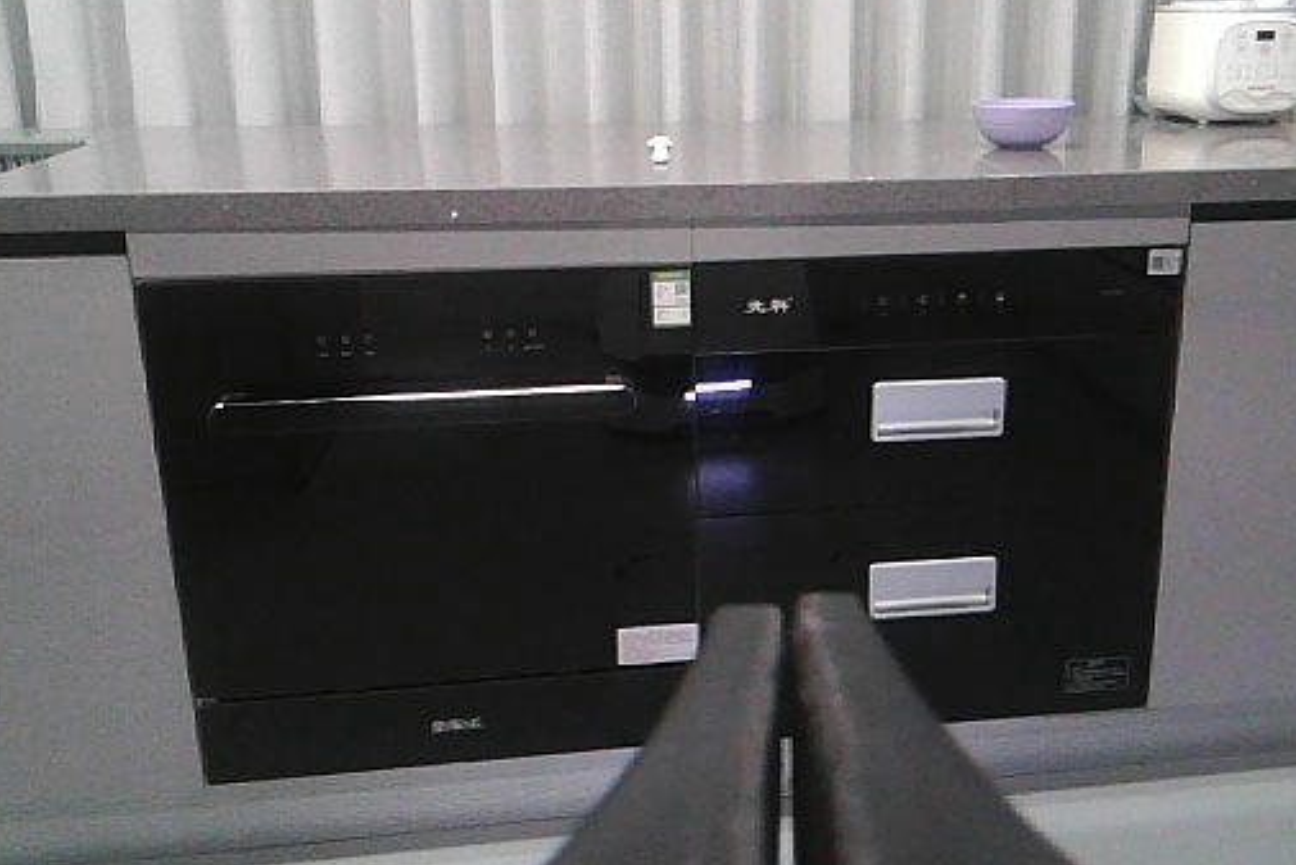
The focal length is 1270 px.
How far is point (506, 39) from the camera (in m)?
1.924
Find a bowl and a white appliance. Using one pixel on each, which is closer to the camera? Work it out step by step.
Bowl: at (1009, 121), depth ~ 160.4 cm
White appliance: at (1227, 26), depth ~ 183.8 cm
Depths: 160.4 < 183.8
Answer: bowl
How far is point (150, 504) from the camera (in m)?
1.391
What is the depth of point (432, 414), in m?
1.409
